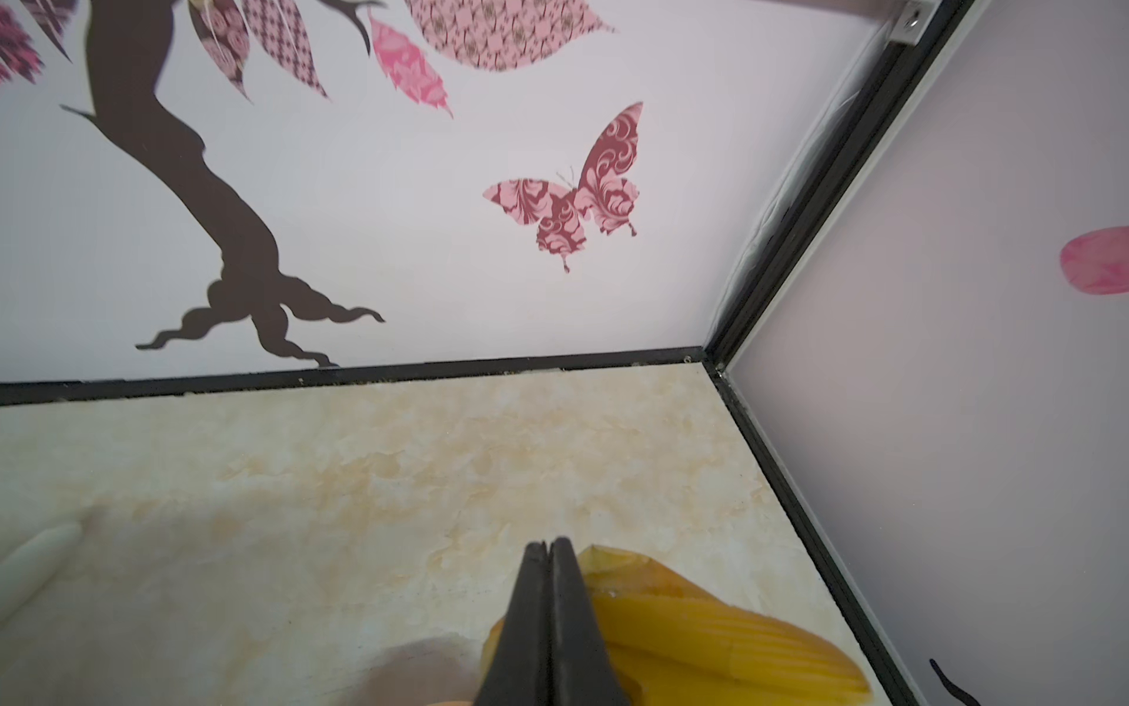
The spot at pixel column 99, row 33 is 11.9 in above the table.
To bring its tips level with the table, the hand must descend 11.7 in.
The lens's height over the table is 15.7 in.
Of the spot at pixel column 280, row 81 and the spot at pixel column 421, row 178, the spot at pixel column 280, row 81 is higher.
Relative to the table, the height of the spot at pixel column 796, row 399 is 1.4 in.
